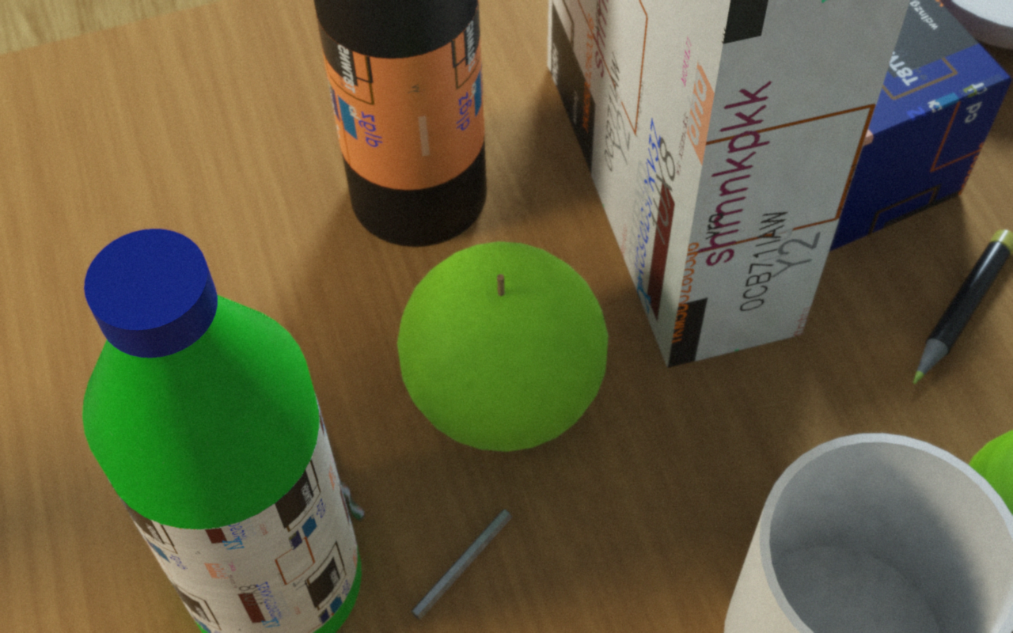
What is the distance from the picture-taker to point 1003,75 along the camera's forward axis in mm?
521

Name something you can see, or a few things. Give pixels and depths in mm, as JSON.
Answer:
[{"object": "bottle", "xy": [216, 444], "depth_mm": 355}]

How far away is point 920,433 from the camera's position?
522 mm

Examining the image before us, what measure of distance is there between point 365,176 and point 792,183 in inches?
7.00

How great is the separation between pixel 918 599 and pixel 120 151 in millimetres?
385

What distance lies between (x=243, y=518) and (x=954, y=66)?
1.073 ft

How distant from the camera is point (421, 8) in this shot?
0.458 m

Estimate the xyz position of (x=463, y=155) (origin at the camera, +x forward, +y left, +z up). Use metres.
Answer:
(0.536, 0.017, 0.064)

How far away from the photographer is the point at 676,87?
43.7cm

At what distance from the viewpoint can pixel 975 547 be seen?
431 millimetres

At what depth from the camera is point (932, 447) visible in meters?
0.421

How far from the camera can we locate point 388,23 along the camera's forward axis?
1.513 feet

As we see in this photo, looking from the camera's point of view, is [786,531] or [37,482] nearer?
[786,531]

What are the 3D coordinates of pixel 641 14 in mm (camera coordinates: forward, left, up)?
(456, -46, 102)

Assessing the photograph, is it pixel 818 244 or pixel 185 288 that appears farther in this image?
pixel 818 244

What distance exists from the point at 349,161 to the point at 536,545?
172mm

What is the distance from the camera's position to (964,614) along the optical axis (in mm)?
449

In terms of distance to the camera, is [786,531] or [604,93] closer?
[786,531]
